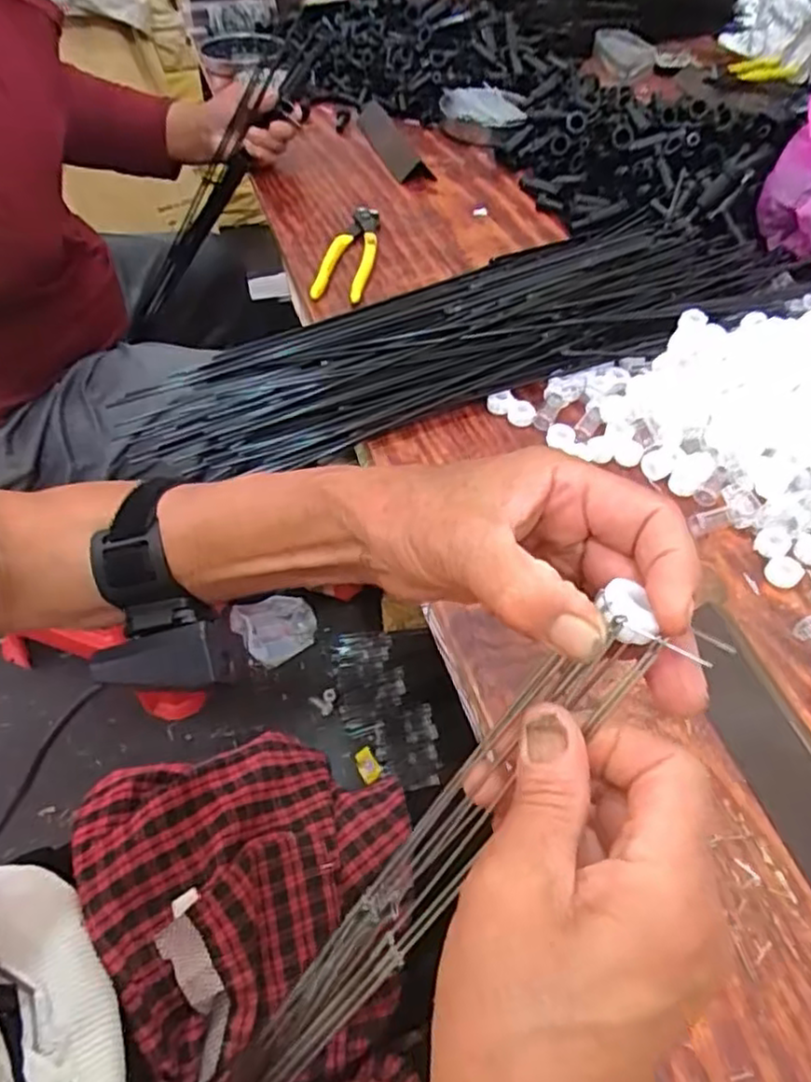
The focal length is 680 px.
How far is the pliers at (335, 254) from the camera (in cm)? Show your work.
Edges: (358, 207), (318, 301)
Physical size parallel to the image plane ≈ 10.6 cm
Apparent size = √((358 − 318)² + (301 − 207)²) = 102 px
Depth = focal length × physical size / apparent size = 680 × 10.6 / 102 = 70.7 cm
